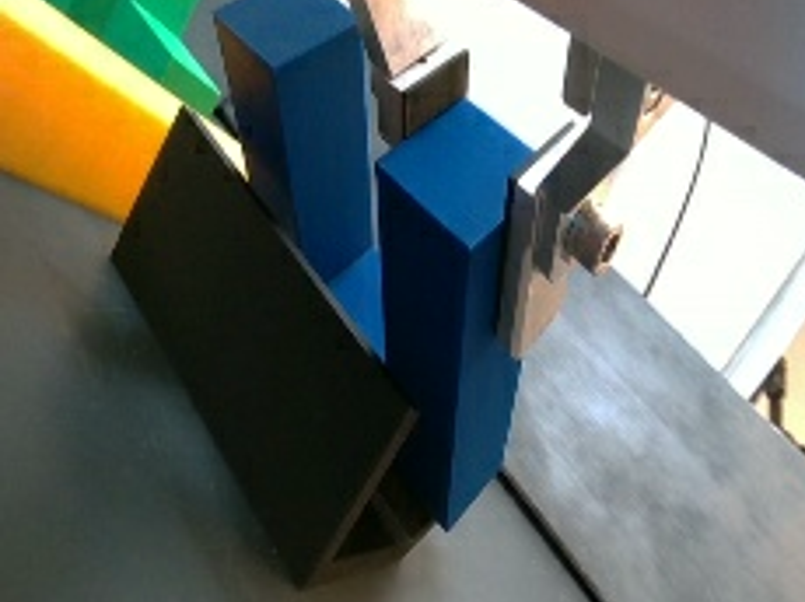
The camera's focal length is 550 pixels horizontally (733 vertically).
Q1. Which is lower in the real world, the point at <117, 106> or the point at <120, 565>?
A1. the point at <120, 565>

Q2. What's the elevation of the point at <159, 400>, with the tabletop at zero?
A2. ~0.0 centimetres

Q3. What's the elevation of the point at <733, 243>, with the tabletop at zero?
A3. ~23.2 centimetres

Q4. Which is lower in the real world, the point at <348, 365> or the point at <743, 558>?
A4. the point at <348, 365>

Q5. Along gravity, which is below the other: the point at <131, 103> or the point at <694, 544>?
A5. the point at <131, 103>

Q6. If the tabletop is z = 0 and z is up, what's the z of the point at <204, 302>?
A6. ~2.0 centimetres

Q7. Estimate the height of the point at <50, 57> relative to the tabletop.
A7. ~3.3 centimetres

